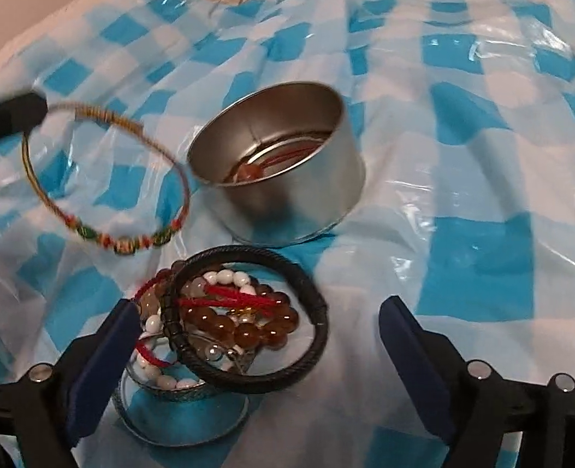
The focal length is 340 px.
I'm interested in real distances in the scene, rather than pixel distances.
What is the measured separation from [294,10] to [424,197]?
13.97 inches

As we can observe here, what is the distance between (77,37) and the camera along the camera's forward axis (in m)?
0.35

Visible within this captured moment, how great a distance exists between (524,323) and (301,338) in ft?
0.33

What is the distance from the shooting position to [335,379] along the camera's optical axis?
0.13 m

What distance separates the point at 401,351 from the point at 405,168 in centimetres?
11.9

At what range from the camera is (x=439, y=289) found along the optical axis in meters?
0.14

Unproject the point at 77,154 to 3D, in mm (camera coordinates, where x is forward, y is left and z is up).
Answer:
(325, 241, 90)

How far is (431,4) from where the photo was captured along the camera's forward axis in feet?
1.23

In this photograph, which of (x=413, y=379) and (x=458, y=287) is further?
(x=458, y=287)

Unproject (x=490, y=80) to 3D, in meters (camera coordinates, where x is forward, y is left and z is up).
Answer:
(0.219, -0.171, 0.122)

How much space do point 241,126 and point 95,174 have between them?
18.5 centimetres

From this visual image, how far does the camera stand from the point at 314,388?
0.415 feet

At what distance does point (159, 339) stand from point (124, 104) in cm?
34.6

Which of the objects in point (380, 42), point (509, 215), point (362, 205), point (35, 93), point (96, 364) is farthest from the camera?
point (380, 42)

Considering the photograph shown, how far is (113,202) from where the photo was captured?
0.918 feet

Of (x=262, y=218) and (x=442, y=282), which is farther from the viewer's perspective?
(x=262, y=218)

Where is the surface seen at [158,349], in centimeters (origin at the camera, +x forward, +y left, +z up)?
(15.6, 6.5, -6.0)

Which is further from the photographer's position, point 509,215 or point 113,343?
point 509,215

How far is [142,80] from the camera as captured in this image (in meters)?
0.40

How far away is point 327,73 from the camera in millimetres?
271

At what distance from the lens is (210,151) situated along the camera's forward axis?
0.701 ft

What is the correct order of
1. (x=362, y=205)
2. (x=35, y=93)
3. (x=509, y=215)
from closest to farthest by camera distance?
(x=35, y=93), (x=509, y=215), (x=362, y=205)
